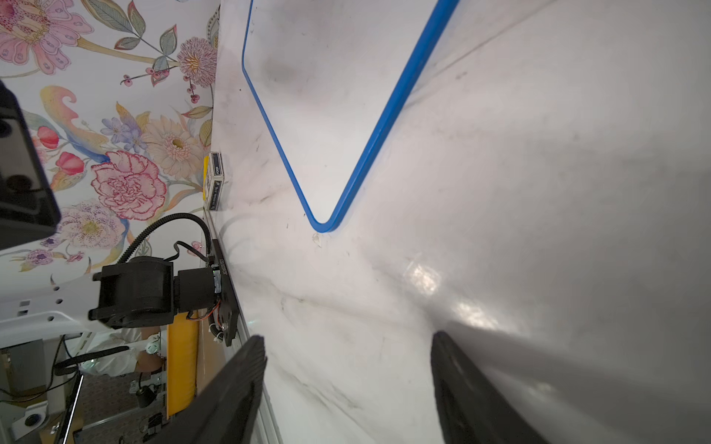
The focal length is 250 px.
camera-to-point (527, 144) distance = 7.3cm
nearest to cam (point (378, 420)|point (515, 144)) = point (515, 144)
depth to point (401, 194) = 11.2cm
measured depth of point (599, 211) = 6.1cm
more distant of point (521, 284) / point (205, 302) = point (205, 302)
